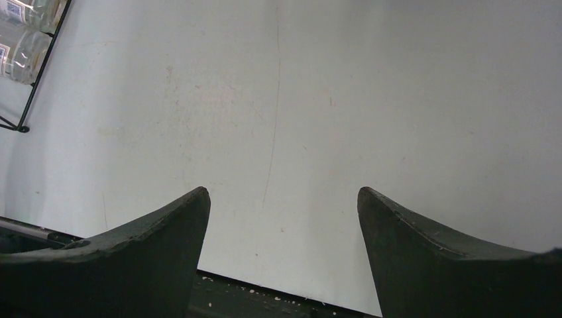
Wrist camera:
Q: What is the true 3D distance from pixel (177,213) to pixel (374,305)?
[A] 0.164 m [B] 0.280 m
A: B
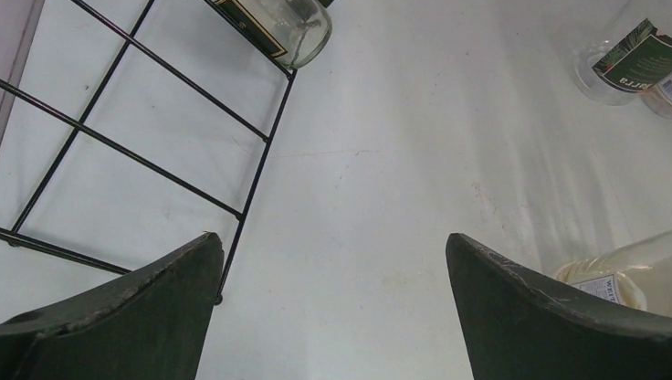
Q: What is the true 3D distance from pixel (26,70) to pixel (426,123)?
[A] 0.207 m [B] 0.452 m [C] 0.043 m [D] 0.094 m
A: B
